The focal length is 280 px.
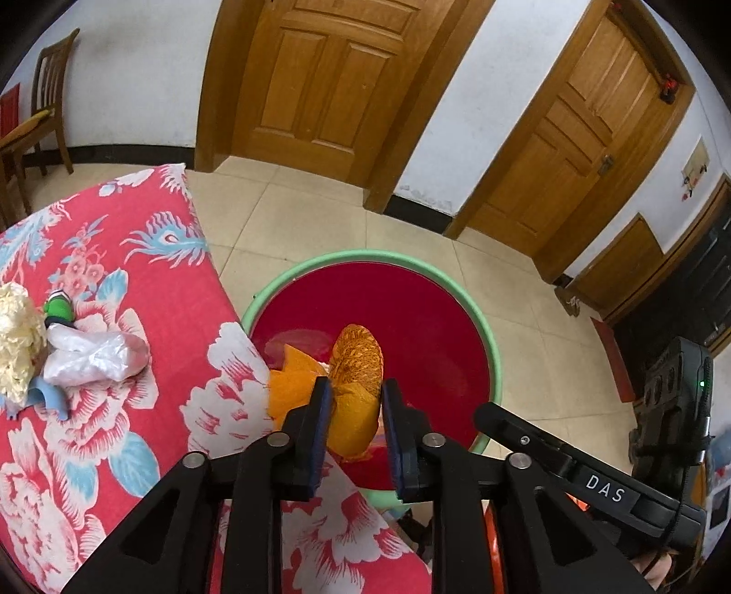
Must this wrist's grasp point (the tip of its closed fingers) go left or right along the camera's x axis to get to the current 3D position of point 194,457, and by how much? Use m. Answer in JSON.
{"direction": "left", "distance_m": 0.046}

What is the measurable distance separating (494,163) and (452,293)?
1156 millimetres

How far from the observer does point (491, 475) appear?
0.209 ft

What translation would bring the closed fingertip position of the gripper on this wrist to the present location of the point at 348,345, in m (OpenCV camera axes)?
(-0.005, -0.020, 0.002)

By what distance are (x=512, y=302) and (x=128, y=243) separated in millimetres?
1531

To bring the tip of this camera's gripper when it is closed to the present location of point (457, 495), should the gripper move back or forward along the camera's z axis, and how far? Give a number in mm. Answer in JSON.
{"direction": "back", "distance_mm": 78}

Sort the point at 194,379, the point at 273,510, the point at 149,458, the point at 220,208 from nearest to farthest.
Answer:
the point at 273,510
the point at 149,458
the point at 194,379
the point at 220,208

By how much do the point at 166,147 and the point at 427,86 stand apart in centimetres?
122.2

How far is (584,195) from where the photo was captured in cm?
128.1

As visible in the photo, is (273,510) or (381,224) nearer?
(273,510)

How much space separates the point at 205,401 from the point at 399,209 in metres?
1.331

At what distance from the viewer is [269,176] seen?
48.48 inches

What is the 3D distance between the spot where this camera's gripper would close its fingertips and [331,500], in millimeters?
70

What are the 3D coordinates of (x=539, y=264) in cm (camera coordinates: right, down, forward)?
(127.3, -33.9, 167.7)

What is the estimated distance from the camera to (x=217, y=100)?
84.3 centimetres

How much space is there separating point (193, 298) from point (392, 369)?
1.031 feet

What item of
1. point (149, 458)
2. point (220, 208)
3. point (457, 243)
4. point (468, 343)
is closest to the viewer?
point (149, 458)

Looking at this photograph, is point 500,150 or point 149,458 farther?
point 500,150

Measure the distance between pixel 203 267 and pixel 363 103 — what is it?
4.233 ft

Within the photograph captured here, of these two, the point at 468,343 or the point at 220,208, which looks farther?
the point at 220,208

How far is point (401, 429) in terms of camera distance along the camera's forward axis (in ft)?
0.272

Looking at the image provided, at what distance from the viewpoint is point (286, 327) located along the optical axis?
29.8 centimetres

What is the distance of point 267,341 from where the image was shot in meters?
0.268

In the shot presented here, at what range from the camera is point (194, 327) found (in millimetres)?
161

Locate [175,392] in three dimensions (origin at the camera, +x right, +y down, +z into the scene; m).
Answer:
(-0.106, 0.046, 0.134)

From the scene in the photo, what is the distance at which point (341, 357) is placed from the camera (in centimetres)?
13.0

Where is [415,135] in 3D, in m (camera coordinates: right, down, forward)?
(0.239, -0.743, 0.998)
